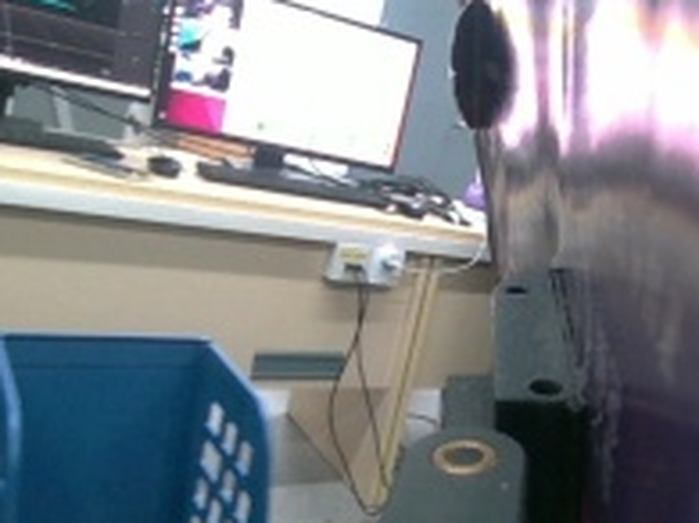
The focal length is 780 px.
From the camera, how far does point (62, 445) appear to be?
353 millimetres

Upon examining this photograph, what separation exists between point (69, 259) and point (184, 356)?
1244 millimetres

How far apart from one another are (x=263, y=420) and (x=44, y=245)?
1.310 meters

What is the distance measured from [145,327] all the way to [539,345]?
1.592m

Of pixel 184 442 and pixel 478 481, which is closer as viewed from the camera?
pixel 478 481

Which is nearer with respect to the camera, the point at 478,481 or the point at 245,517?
the point at 478,481

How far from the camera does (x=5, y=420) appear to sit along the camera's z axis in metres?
0.275

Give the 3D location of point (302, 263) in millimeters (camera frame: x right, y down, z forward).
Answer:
(-90, 5, 1723)

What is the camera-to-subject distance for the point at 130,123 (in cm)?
197.5

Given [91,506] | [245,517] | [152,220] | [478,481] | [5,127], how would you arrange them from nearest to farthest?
[478,481]
[245,517]
[91,506]
[152,220]
[5,127]

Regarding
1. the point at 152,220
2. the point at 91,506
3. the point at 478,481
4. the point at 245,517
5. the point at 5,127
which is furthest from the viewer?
the point at 5,127

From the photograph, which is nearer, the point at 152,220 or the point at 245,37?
the point at 152,220

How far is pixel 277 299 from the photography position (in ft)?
5.648

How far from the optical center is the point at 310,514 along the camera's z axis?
1.907m

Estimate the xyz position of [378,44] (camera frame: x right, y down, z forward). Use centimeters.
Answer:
(8.3, -55.7, 204.5)

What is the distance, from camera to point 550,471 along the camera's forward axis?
8.5 cm

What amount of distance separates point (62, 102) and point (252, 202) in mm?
693

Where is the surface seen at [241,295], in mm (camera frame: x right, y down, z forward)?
(-212, 72, 1688)

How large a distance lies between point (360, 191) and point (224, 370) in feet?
5.559

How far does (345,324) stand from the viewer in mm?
1795

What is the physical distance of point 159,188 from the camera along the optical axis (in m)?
1.615

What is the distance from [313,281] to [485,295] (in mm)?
465

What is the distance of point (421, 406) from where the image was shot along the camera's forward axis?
2219 mm
